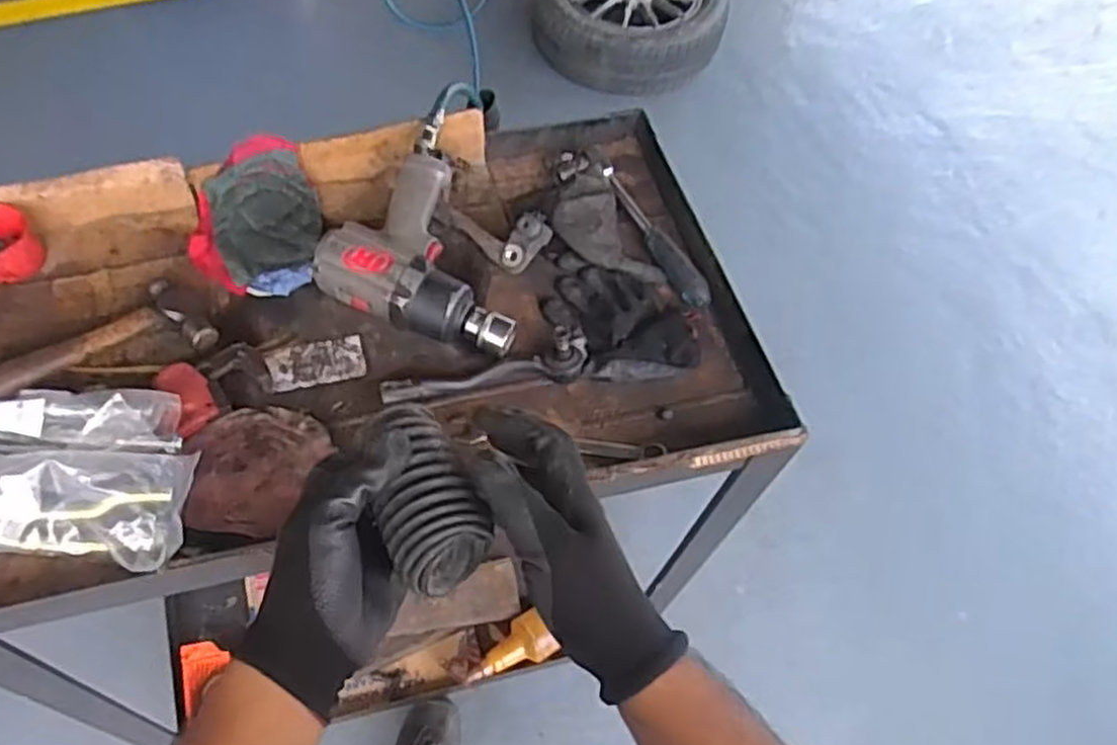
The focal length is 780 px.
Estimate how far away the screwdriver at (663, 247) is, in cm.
84.4
